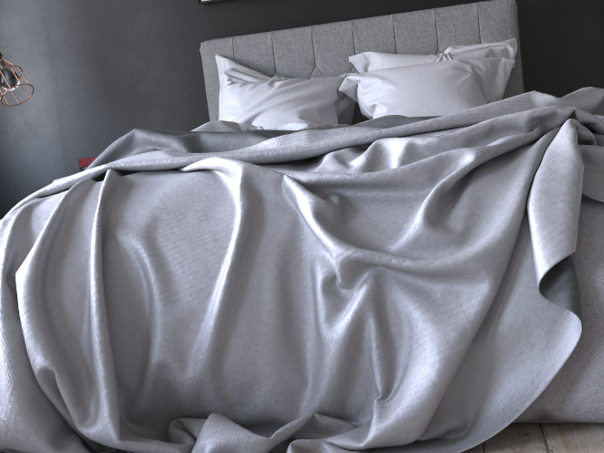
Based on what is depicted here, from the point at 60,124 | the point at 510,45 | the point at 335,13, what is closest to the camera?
the point at 510,45

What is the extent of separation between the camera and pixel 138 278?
6.87 ft

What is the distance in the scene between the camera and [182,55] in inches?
190

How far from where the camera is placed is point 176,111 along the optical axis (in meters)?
4.88

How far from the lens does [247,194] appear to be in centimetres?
211

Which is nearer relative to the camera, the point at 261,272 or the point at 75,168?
the point at 261,272

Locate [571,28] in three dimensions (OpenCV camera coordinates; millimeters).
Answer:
(1497, -1097, 4444)

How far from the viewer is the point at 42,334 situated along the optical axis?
1964mm

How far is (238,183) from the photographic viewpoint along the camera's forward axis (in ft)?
6.97

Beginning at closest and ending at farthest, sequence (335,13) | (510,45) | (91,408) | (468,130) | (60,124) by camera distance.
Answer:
(91,408), (468,130), (510,45), (335,13), (60,124)

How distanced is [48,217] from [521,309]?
4.30 feet

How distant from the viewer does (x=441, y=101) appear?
3.85 m

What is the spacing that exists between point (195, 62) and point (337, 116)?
101 centimetres

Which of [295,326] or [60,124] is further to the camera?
[60,124]

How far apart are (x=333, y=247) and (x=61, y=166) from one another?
353cm

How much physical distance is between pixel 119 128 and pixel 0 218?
998 mm

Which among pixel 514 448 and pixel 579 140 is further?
pixel 579 140

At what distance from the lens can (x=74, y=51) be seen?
16.2 feet

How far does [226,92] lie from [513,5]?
5.32ft

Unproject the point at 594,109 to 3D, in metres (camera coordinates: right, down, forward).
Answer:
(0.88, -0.35, 2.41)

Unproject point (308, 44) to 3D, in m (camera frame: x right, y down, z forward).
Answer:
(0.04, -1.03, 4.53)

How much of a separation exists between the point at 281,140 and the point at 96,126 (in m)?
2.76

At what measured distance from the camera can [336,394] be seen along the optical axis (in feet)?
6.34
